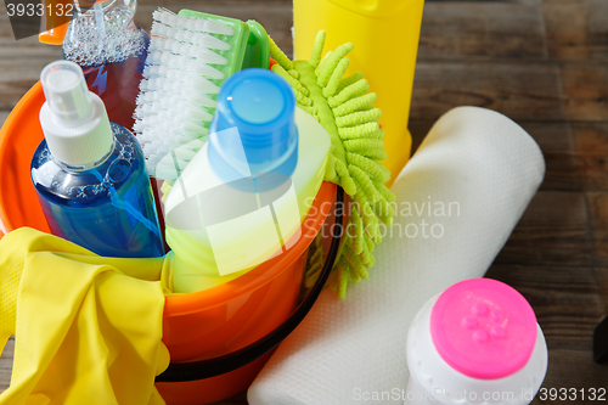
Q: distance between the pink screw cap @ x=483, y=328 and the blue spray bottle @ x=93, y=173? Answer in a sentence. They're about 25.1 cm apart.
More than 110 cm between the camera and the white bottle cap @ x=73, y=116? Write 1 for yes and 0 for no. 0
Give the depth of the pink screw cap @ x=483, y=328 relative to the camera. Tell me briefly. Looks like 56.2 cm.
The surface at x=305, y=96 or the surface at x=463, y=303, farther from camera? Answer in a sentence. The surface at x=305, y=96 lies farther out.
